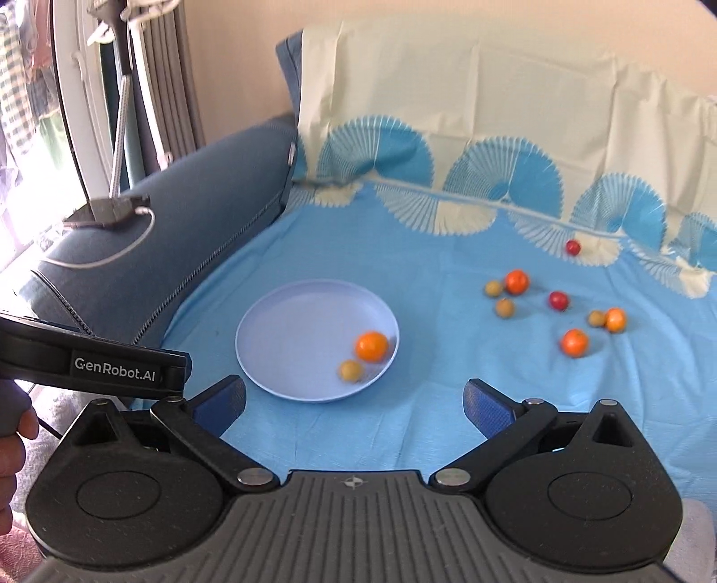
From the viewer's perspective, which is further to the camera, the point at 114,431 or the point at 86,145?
the point at 86,145

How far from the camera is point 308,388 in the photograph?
1.173 feet

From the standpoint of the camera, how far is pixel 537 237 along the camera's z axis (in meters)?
0.59

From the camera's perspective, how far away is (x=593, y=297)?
455mm

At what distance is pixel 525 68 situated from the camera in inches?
19.53

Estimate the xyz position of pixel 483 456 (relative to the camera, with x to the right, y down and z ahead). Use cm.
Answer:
(2.8, 3.4, 6.4)

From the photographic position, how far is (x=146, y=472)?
51 mm

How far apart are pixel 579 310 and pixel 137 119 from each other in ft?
3.65

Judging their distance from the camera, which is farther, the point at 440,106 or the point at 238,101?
the point at 238,101

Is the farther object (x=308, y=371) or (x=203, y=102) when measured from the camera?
(x=203, y=102)

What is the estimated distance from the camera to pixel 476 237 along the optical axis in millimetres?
587

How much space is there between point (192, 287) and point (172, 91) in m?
0.78

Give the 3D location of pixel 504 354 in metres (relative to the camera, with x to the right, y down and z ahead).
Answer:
(0.187, 0.066, 0.390)

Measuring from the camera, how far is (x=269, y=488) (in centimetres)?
5.6

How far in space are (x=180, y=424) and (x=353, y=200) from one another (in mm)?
656

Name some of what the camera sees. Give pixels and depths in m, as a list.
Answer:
- pale blue plate (287, 332): 0.418 m
- small tan fruit (350, 370): 0.357 m
- orange fruit (371, 345): 0.376 m

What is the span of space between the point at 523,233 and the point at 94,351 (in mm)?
677

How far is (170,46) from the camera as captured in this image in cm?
68.9
